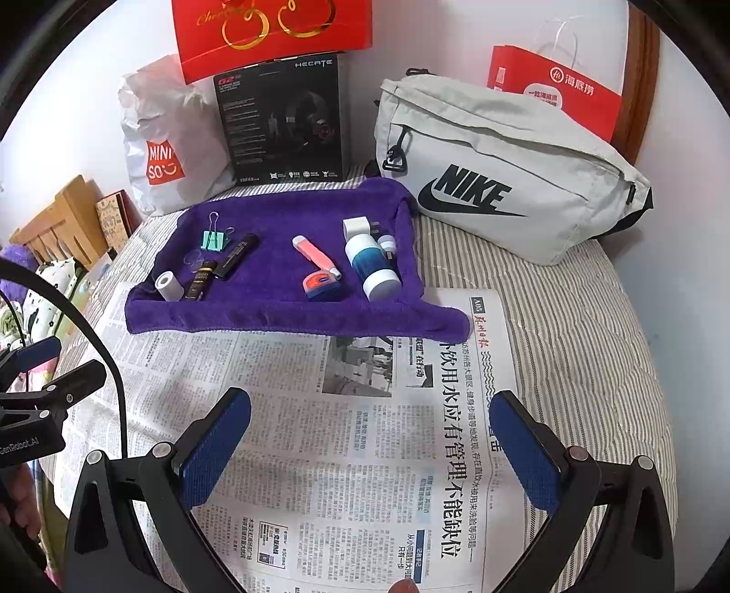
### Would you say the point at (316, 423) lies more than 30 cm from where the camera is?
nope

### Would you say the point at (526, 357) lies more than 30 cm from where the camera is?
nope

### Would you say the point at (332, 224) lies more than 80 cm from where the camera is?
nope

